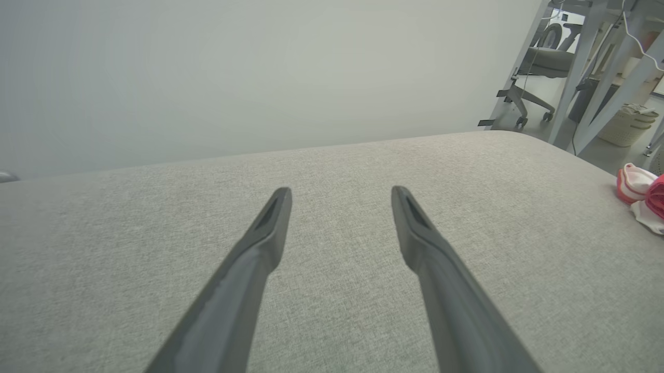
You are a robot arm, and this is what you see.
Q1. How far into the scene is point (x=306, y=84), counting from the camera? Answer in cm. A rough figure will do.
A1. about 53 centimeters

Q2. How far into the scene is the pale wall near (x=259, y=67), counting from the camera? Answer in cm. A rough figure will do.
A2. about 48 centimeters

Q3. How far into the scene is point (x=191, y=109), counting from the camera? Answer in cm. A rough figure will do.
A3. about 49 centimeters

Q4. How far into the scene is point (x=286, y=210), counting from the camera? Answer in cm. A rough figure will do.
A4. about 10 centimeters

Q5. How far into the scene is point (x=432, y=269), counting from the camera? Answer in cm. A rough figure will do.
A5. about 7 centimeters

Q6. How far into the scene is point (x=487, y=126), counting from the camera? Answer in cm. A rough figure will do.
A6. about 79 centimeters

